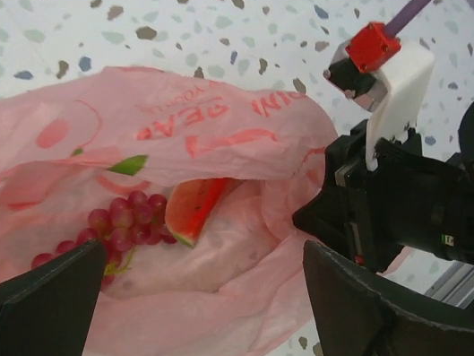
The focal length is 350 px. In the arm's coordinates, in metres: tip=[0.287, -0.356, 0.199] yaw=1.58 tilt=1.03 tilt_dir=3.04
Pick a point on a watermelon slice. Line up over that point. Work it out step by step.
Watermelon slice: pixel (194, 198)
Going straight down, the gripper lands at: (173, 251)
Error right in the image ≈ 0.012 m
Error up in the image ≈ 0.042 m
Image right, in the arm's axes = (cos(yaw), sin(yaw)) = (cos(1.58), sin(1.58)) = (-0.009, 1.000)
Image up, in the arm's axes = (-sin(yaw), cos(yaw)) = (-1.000, -0.009)
Move = error right * image right + error up * image up = 0.012 * (-0.009, 1.000) + 0.042 * (-1.000, -0.009) = (-0.042, 0.012) m
New position = tip + move = (0.287, -0.356) + (-0.042, 0.012) = (0.245, -0.344) m
Length of the move = sqrt((-0.042)^2 + 0.012^2) = 0.044 m
Lined up already (within 0.02 m)? 0.044 >= 0.02, so no
